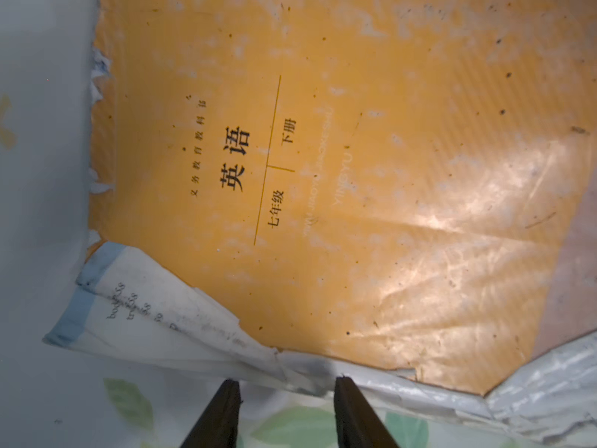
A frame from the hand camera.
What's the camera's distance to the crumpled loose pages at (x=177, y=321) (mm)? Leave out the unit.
112

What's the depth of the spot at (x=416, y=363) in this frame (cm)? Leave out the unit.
11

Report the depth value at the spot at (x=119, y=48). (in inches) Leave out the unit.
4

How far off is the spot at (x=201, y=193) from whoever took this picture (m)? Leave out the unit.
0.10

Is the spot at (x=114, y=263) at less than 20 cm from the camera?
yes

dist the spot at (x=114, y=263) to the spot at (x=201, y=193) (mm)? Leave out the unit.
53

